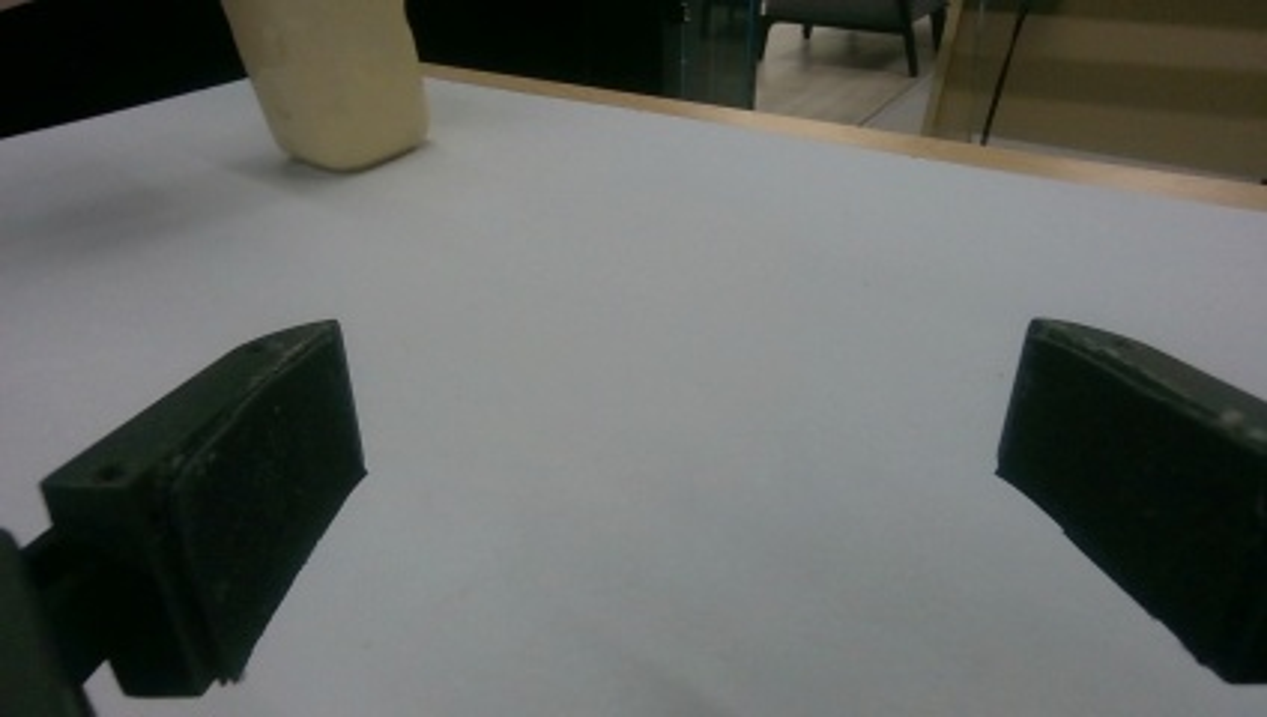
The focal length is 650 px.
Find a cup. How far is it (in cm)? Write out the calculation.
Position in the image: (330, 82)
Opposite edges: (252, 86), (422, 86)
Size in pixels = 422 − 252 = 170 px
Real size ≈ 10.1 cm
Distance from the camera = focal length × real size ÷ size in pixels = 650 × 10.1 ÷ 170 = 38.6 cm
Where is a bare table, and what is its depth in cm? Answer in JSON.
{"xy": [673, 371], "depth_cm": 23.8}
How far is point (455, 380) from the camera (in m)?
0.242
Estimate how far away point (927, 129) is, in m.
1.467
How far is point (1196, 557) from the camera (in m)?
0.067
